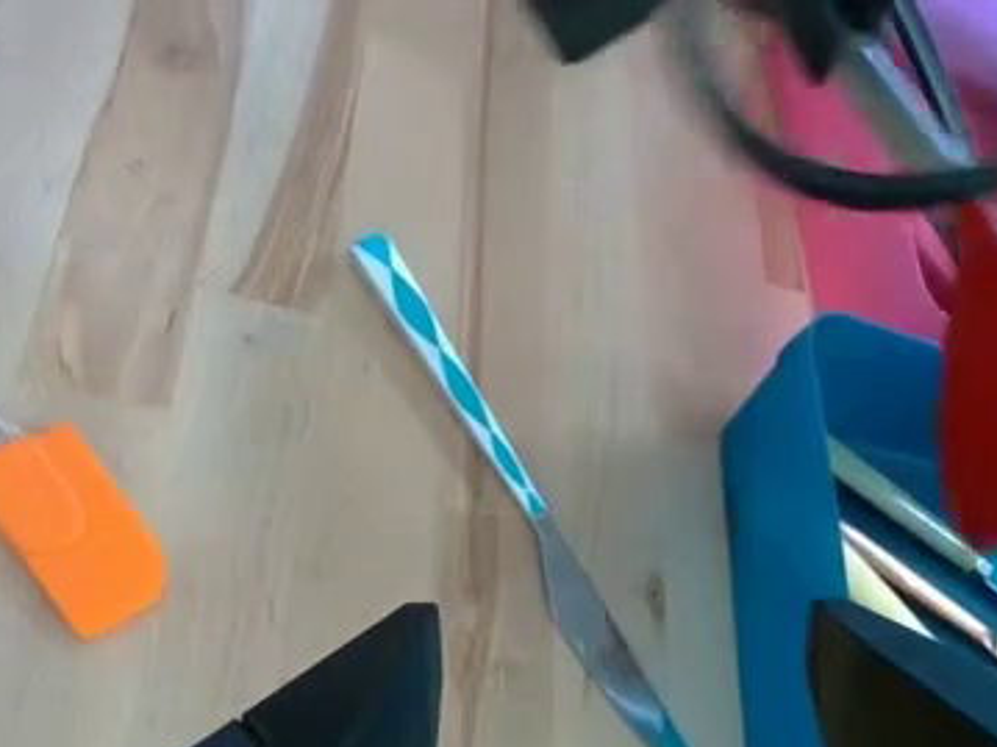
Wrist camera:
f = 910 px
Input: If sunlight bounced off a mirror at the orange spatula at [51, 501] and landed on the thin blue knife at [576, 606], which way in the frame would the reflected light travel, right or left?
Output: Right
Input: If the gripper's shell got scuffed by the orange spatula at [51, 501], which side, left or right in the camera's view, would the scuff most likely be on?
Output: Left
